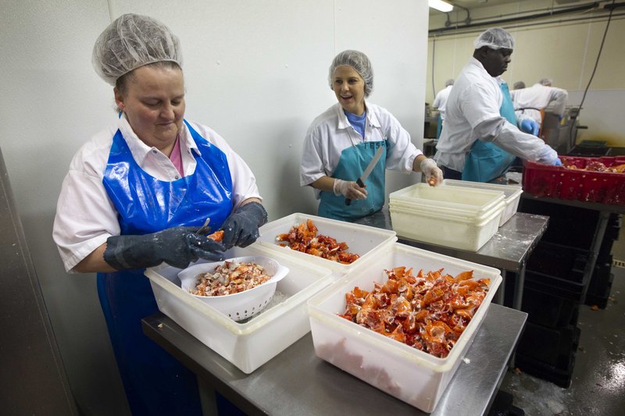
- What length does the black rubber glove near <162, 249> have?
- About 0.345 meters
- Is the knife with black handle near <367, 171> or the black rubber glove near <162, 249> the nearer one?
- The black rubber glove
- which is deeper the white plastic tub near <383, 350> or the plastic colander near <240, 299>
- The plastic colander
